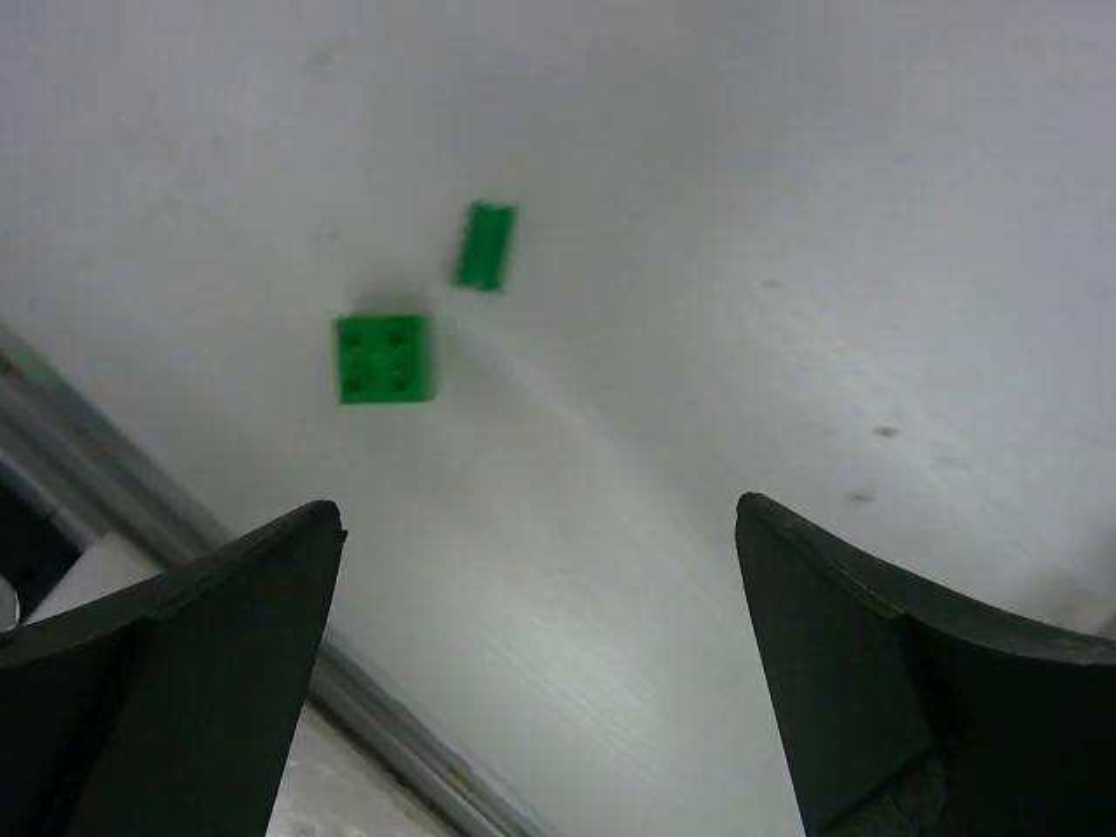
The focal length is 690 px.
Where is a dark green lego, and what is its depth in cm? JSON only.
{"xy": [386, 365], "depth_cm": 24.6}
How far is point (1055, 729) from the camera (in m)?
0.053
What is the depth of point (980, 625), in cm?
7.7
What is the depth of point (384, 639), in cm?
27.7
